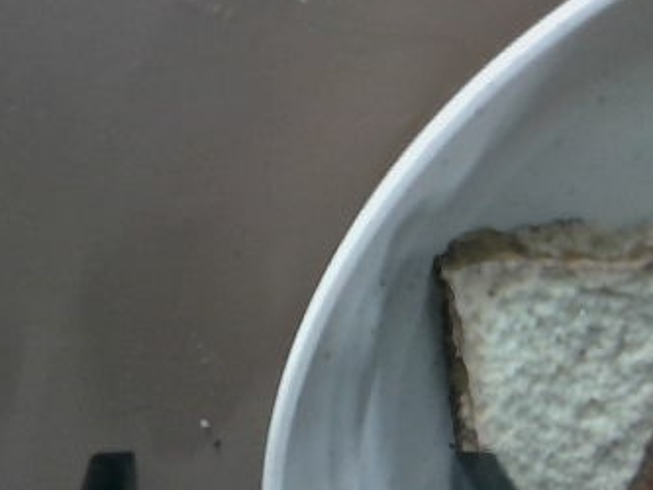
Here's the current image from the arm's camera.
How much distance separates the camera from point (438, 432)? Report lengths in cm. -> 18.5 cm
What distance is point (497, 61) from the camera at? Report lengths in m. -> 0.150 m
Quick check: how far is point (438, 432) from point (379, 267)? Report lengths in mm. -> 40 mm
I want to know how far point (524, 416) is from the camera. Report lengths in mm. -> 178 mm
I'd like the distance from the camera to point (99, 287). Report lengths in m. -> 0.158 m
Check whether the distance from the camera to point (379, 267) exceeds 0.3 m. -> No
